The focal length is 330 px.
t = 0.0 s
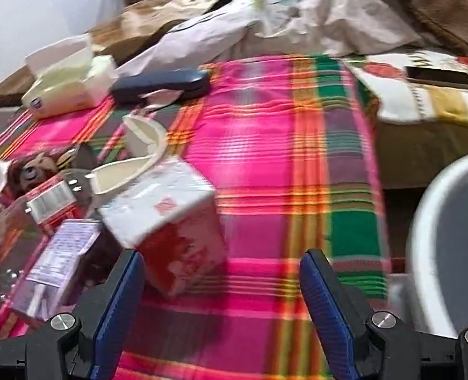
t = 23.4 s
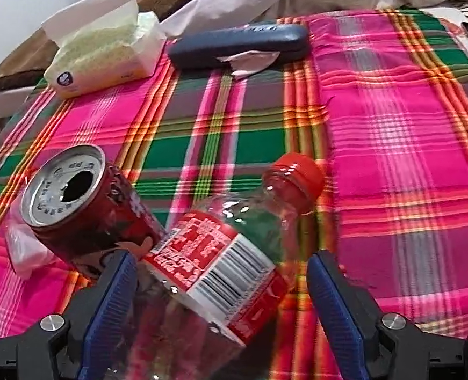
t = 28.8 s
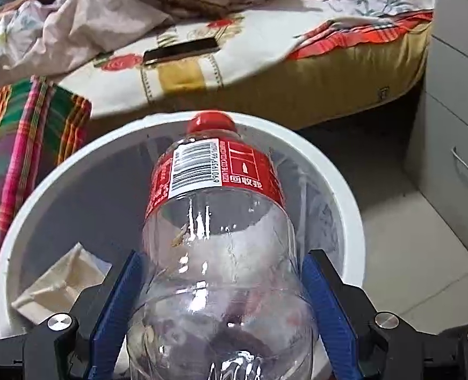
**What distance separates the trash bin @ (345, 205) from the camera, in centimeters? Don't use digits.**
Eighteen centimetres.

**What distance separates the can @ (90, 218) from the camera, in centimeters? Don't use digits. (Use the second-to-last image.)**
Twelve centimetres.

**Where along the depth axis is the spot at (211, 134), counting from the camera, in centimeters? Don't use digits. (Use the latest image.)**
Fourteen centimetres.

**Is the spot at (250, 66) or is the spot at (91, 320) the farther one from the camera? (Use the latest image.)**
The spot at (250, 66).

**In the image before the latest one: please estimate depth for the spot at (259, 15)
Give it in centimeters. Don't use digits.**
Fifty-one centimetres.

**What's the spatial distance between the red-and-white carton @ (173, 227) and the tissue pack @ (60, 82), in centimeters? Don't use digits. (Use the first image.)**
Forty centimetres.

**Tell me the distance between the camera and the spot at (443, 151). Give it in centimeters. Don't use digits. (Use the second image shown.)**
Nineteen centimetres.

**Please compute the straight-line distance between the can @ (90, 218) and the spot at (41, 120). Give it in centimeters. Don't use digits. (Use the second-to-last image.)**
Thirty-two centimetres.

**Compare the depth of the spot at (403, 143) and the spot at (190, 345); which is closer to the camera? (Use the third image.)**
The spot at (190, 345).

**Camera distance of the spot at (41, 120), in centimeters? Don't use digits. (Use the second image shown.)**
Thirty-six centimetres.

